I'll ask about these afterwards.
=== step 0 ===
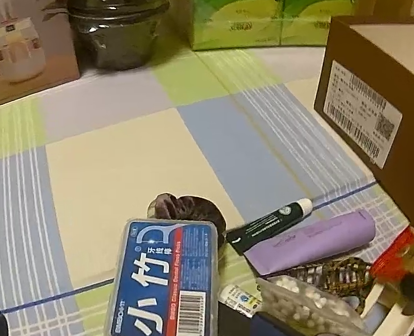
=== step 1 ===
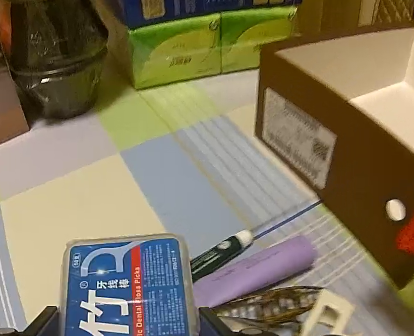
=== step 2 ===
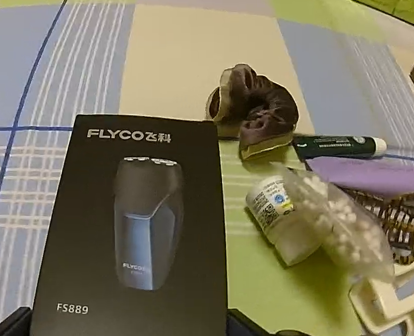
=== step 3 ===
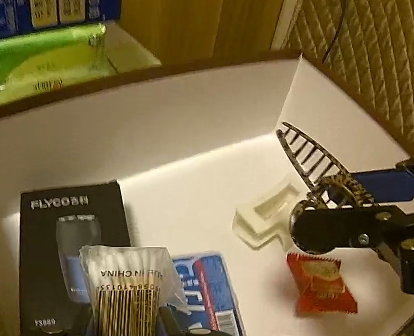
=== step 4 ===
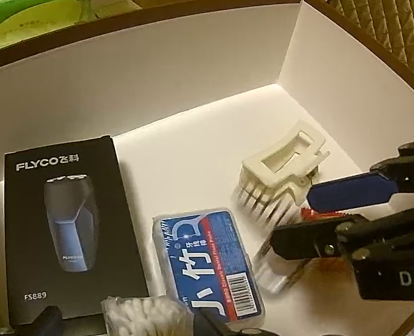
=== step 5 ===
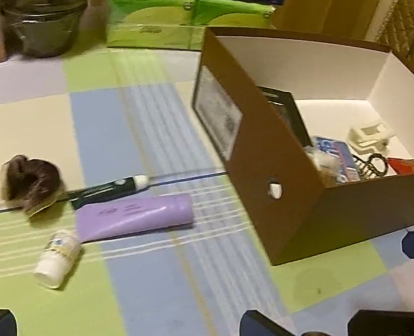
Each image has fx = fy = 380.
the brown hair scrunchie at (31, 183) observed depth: 327 millimeters
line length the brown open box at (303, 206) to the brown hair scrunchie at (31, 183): 246 millimeters
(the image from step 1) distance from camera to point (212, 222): 352 millimeters
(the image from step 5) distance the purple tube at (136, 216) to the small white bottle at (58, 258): 84 millimeters
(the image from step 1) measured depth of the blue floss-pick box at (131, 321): 124 millimeters
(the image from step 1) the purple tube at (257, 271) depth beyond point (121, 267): 153 millimeters
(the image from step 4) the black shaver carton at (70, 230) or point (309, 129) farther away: Point (309, 129)
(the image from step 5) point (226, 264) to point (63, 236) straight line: 152 millimeters
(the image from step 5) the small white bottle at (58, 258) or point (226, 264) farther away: Point (226, 264)
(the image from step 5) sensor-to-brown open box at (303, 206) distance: 300 millimeters
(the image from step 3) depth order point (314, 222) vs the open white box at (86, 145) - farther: The open white box at (86, 145)
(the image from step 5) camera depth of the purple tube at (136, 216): 338 millimeters
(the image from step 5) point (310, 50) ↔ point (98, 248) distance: 382 millimeters
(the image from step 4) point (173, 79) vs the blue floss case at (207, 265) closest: The blue floss case at (207, 265)
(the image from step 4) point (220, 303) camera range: 212 millimeters
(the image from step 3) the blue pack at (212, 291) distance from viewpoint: 256 millimeters
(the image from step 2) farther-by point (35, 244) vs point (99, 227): 36 millimeters
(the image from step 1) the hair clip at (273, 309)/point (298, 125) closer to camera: The hair clip at (273, 309)
